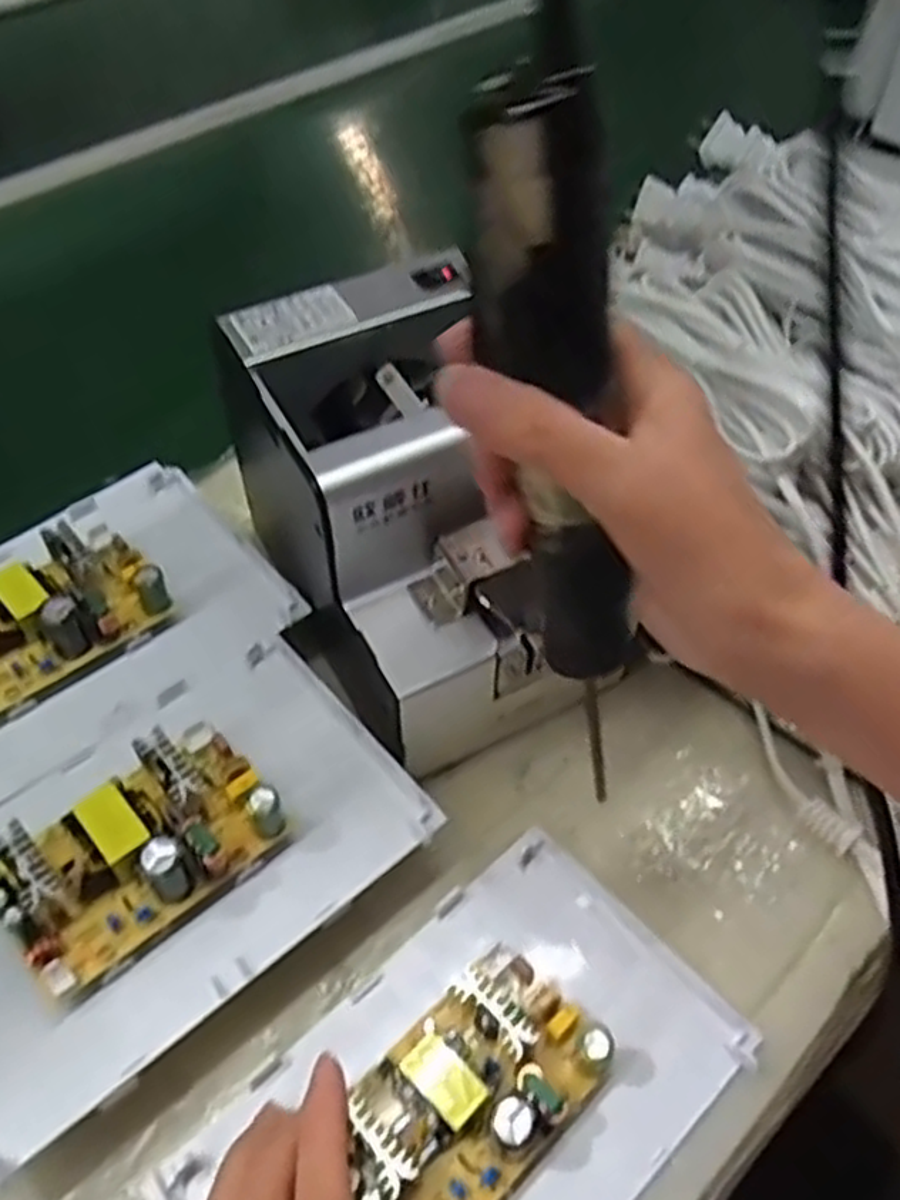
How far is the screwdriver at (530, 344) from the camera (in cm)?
32.8
